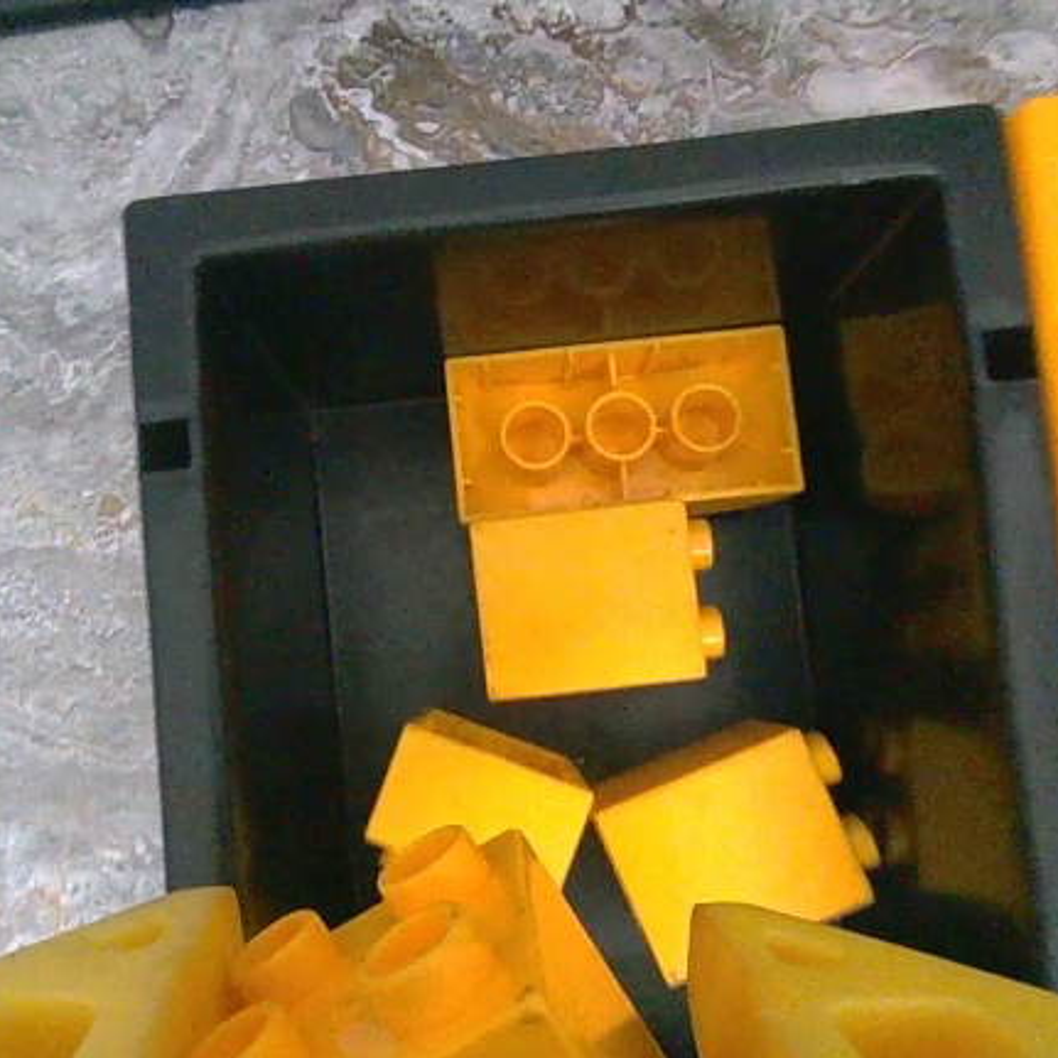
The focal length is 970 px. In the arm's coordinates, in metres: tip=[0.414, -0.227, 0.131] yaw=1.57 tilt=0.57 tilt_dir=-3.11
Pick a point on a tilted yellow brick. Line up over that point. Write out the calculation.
Tilted yellow brick: at (398, 1034)
Spot straight below the gripper: (472, 953)
Error right in the picture ≈ -0.004 m
Error up in the picture ≈ 0.001 m
Picture right, in the arm's axes = (cos(yaw), sin(yaw)) = (cos(1.57), sin(1.57)) = (0.001, 1.000)
Picture up, in the arm's axes = (-sin(yaw), cos(yaw)) = (-1.000, 0.001)
Move = error right × picture right + error up × picture up = -0.004 × (0.001, 1.000) + 0.001 × (-1.000, 0.001) = (-0.001, -0.004) m
Goal = tip + move = (0.414, -0.227) + (-0.001, -0.004) = (0.413, -0.231) m
Distance to move = √((-0.001)² + (-0.004)²) = 0.004 m
Lined up before the move (within 0.02 m)? 0.004 < 0.02, so yes
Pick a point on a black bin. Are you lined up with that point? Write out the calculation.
Black bin: at (165, 492)
Spot straight below the gripper: (472, 953)
Error right in the picture ≈ -0.041 m
Error up in the picture ≈ 0.052 m
Picture right, in the arm's axes = (cos(yaw), sin(yaw)) = (cos(1.57), sin(1.57)) = (0.001, 1.000)
Picture up, in the arm's axes = (-sin(yaw), cos(yaw)) = (-1.000, 0.001)
Move = error right × picture right + error up × picture up = -0.041 × (0.001, 1.000) + 0.052 × (-1.000, 0.001) = (-0.052, -0.041) m
Goal = tip + move = (0.414, -0.227) + (-0.052, -0.041) = (0.362, -0.268) m
Distance to move = √((-0.052)² + (-0.041)²) = 0.066 m
Lined up (within 0.02 m)? 0.066 ≥ 0.02, so no
